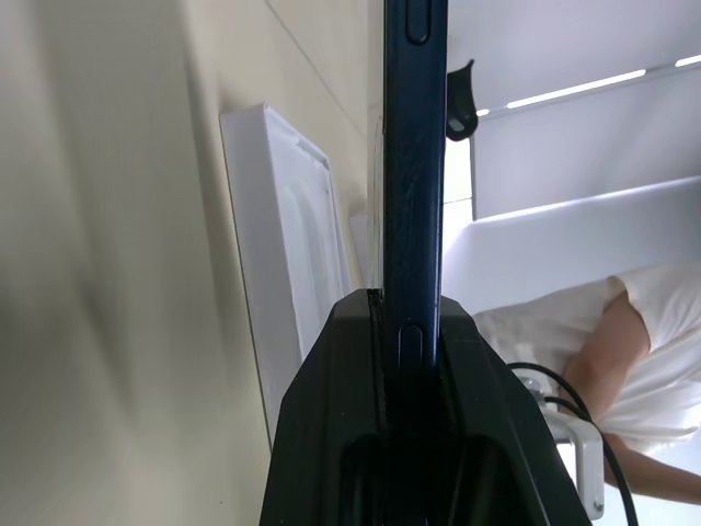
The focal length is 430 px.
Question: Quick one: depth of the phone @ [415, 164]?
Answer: About 6.7 cm

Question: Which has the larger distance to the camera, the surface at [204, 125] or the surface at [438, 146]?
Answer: The surface at [204, 125]

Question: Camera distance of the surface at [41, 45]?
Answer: About 10.8 cm

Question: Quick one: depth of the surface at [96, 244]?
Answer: About 11.4 cm

